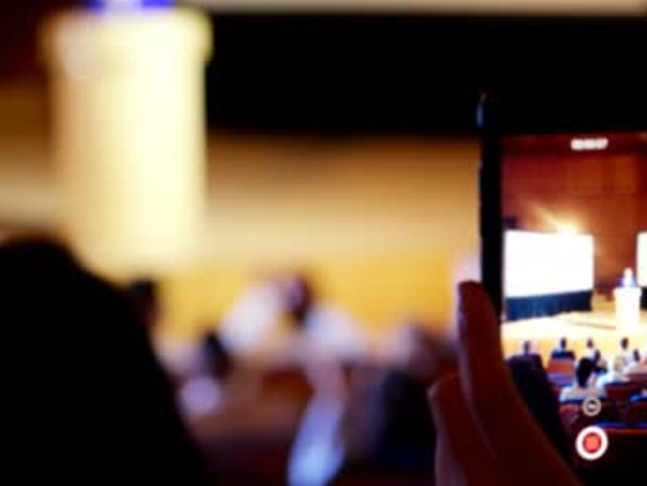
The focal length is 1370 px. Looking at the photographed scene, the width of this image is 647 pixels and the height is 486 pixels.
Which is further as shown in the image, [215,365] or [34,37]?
[34,37]

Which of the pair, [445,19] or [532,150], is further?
[445,19]

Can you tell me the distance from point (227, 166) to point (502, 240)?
6302mm

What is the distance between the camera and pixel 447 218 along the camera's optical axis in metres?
7.13

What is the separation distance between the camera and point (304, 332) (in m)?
6.22

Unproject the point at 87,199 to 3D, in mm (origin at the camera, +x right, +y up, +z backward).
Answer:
(-1122, 206, -6575)

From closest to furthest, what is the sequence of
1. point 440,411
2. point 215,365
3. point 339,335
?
point 440,411 < point 215,365 < point 339,335

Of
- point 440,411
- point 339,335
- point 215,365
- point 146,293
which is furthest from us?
point 339,335

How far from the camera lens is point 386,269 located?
698cm

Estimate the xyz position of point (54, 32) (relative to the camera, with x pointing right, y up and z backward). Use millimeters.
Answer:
(-1287, 1007, -6618)

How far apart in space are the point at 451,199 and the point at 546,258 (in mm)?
6450

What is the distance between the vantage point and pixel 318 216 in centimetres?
706

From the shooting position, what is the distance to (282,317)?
630 centimetres

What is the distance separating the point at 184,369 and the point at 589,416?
4.74 metres

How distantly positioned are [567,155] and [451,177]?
6490 millimetres

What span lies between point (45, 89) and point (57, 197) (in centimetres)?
53

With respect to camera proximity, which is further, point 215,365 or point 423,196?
point 423,196

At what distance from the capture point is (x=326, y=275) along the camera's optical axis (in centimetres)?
693

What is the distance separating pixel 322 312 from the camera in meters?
6.30

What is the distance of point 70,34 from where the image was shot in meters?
6.54

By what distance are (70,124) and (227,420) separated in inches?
90.2

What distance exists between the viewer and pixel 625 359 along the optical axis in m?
0.78

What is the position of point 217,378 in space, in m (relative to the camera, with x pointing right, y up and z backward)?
(-0.39, -0.50, -5.06)
